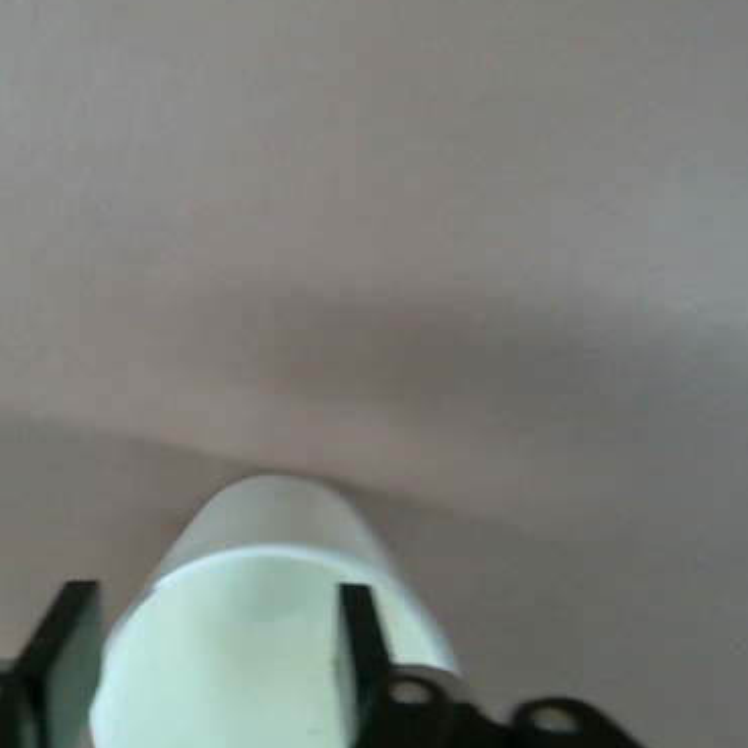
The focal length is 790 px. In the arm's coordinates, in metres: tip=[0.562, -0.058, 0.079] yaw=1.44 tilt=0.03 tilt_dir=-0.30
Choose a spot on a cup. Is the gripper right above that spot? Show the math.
Cup: at (214, 710)
Spot straight below the gripper: (233, 519)
Offset right in the picture ≈ -0.004 m
Offset up in the picture ≈ -0.039 m
Picture right, in the arm's axes = (cos(yaw), sin(yaw)) = (cos(1.44), sin(1.44)) = (0.130, 0.991)
Picture up, in the arm's axes = (-sin(yaw), cos(yaw)) = (-0.991, 0.130)
Move = offset right · picture right + offset up · picture up = -0.004 · (0.130, 0.991) + (-0.039) · (-0.991, 0.130) = (0.038, -0.009) m
Goal = tip + move = (0.562, -0.058) + (0.038, -0.009) = (0.600, -0.067) m
Length of the move = √(0.038² + (-0.009)²) = 0.039 m
Lined up (within 0.02 m)? 0.039 ≥ 0.02, so no
